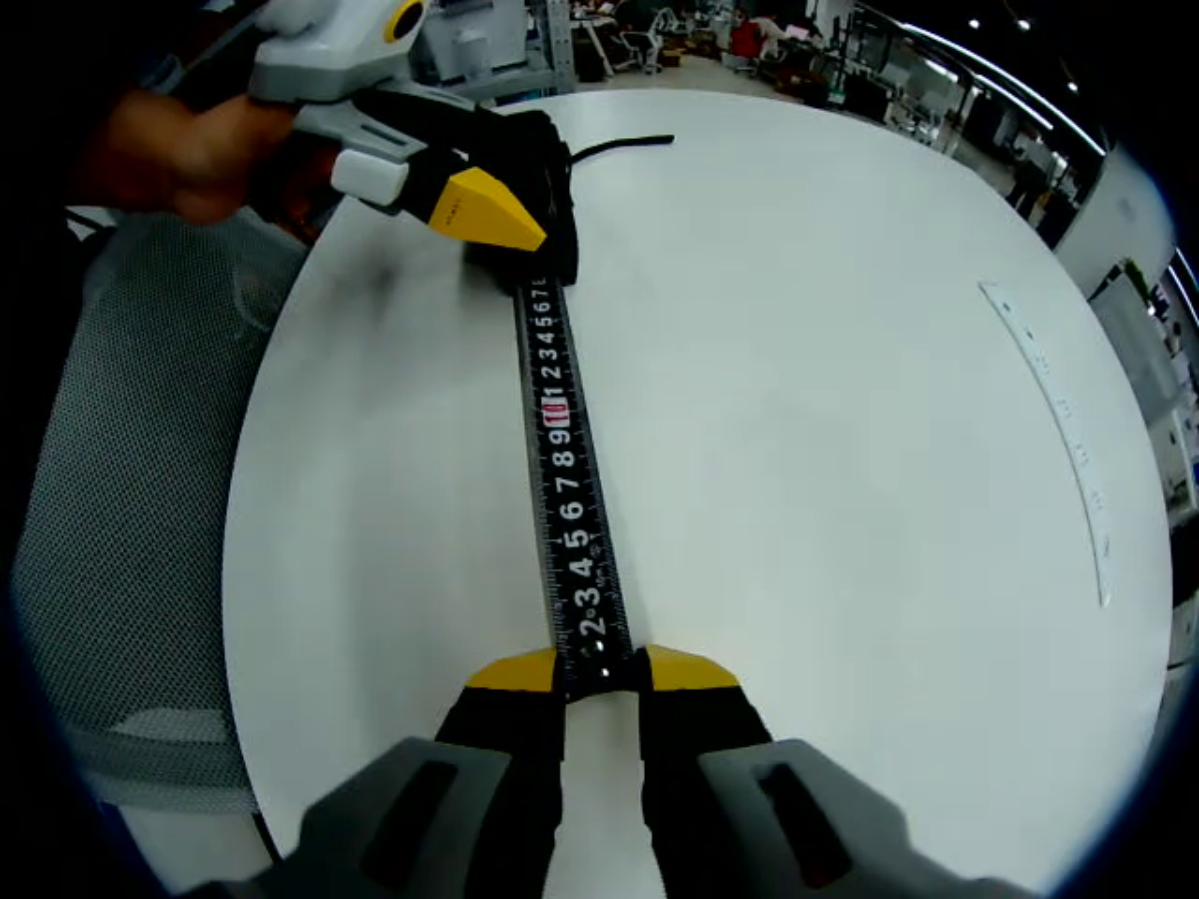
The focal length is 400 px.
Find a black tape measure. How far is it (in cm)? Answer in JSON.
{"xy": [585, 600], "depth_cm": 11.4}
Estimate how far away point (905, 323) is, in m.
0.179
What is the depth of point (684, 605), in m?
0.129
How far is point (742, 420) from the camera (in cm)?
15.6
